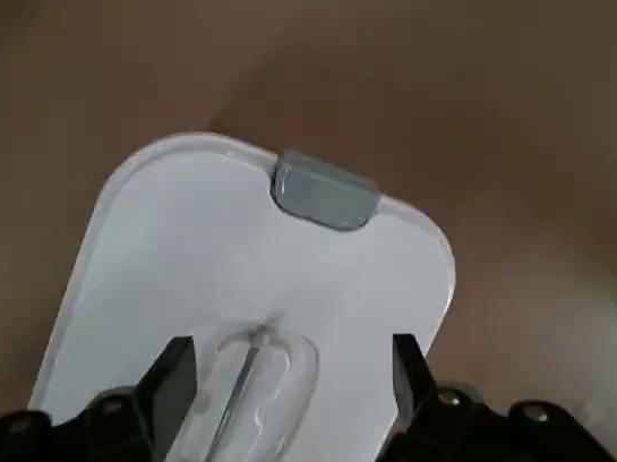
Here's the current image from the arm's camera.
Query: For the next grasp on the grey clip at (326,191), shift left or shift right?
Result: right
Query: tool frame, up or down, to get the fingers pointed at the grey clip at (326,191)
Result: up
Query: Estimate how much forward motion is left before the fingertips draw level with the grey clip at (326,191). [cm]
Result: 10.9 centimetres
